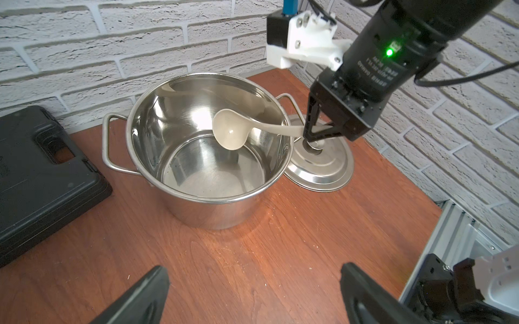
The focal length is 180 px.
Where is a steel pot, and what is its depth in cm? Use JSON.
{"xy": [209, 181], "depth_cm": 41.9}
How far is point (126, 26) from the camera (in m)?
0.379
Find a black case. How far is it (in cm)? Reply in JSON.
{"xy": [51, 187], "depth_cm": 30.0}
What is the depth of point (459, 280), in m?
0.310
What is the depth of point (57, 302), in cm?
28.2
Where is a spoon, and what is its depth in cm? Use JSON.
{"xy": [233, 125], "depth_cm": 35.4}
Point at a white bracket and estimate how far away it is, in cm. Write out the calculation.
Location: (312, 46)
Edges: (287, 36), (340, 65)
Size in the image = √((340 - 287)² + (65 - 36)²) = 60 px
Physical size ≈ 6.2 cm
Depth = focal length × physical size / size in the image = 180 × 6.2 / 60 = 18.6 cm
